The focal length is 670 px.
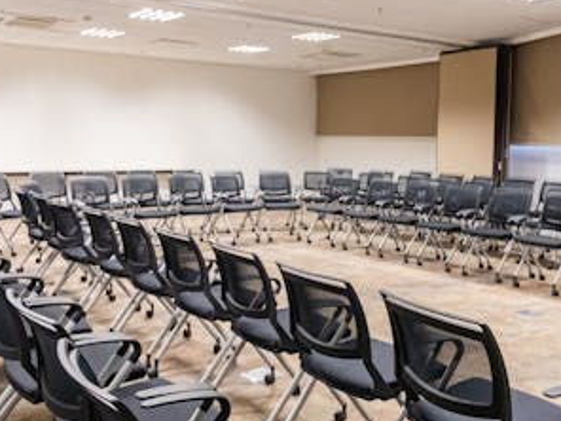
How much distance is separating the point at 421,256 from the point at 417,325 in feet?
20.9

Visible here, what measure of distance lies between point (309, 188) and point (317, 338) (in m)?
8.34

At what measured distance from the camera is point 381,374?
2769 millimetres

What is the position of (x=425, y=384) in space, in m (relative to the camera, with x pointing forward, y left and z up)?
(2.37, -0.51, -0.61)

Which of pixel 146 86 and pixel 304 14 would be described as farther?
pixel 146 86

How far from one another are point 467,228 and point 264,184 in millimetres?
3626

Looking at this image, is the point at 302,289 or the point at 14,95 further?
the point at 14,95

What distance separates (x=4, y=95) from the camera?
1174 cm

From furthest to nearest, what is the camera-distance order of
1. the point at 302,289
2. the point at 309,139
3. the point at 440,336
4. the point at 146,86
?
the point at 309,139, the point at 146,86, the point at 302,289, the point at 440,336

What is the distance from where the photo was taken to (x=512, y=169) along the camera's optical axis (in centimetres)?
1057

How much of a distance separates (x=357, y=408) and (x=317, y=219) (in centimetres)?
882

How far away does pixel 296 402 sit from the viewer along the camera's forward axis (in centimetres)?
337

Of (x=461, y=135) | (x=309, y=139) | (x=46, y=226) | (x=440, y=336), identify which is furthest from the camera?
(x=309, y=139)

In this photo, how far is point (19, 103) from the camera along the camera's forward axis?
39.1ft

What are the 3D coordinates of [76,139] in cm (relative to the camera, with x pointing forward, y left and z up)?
(1249, 380, 134)

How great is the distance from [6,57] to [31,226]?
6.01 metres

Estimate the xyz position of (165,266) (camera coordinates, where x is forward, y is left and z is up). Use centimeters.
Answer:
(410, 70, -34)

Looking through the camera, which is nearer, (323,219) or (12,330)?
(12,330)

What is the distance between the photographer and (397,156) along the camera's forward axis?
1379 cm

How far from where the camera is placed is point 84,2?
819cm

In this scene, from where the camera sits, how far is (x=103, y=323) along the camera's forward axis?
17.5 ft

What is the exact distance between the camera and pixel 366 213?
29.9 ft

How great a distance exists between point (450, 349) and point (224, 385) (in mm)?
2097
